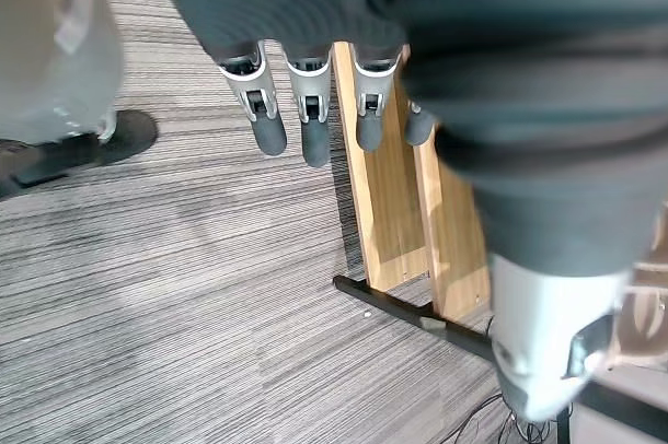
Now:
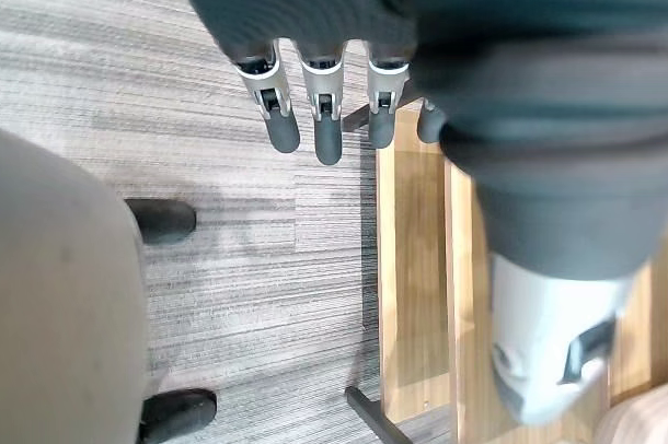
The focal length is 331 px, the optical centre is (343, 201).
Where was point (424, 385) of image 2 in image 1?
[401, 260]
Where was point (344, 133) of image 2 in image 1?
hidden
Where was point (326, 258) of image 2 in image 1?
[297, 163]
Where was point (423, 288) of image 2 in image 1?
[391, 174]
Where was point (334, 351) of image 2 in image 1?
[318, 247]
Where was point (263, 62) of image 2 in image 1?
on the gripper
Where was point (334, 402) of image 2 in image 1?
[325, 291]
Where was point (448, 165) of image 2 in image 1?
hidden
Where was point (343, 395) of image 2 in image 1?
[332, 283]
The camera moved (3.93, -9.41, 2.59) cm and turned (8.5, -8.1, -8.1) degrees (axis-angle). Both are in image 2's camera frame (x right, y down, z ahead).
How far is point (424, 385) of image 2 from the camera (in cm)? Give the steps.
In image 1: (401, 260)
Lens distortion: small
Without the rotation = (401, 260) rotated by (-8.5, 8.1, 8.1) degrees = (441, 327)
Shift in y = 327 - 385 = -58 px
Pixels from centre = 327 - 201 = 126 px
Depth = (focal length * move down - pixels from centre * move ahead) / shift = (331 * (-9.41) - 126 * 2.59) / (-58) = (-3114.71 - 326.34) / (-58) = -3441.05 / (-58) = 59.3 cm
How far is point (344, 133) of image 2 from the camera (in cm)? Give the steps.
In image 1: hidden, so can't triangulate
Depth by eye: about 65.1 cm
